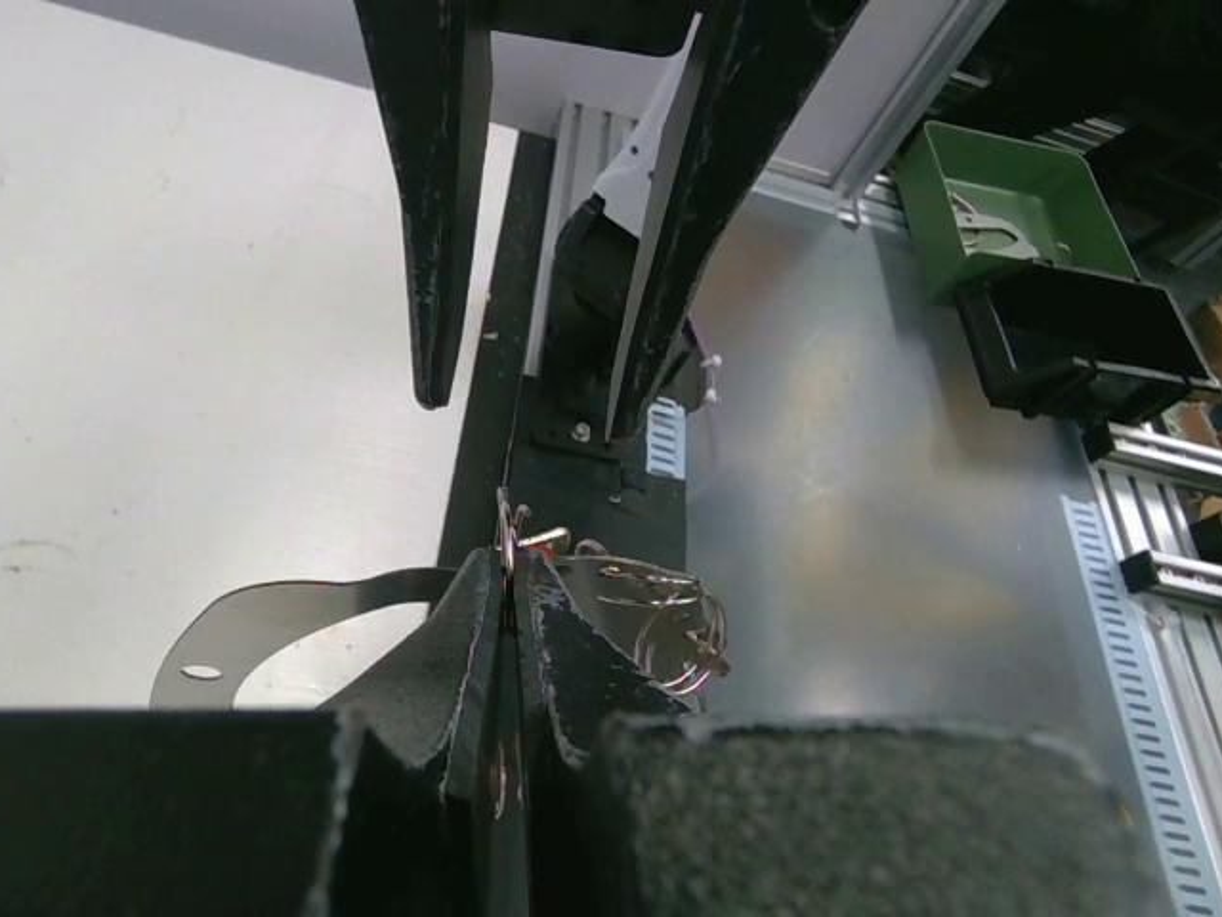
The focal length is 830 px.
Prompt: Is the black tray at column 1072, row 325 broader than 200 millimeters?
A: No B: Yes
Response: A: No

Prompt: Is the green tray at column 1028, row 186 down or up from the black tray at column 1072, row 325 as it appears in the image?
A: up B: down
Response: A: up

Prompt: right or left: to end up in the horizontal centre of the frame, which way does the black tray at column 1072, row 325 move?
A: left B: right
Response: A: left

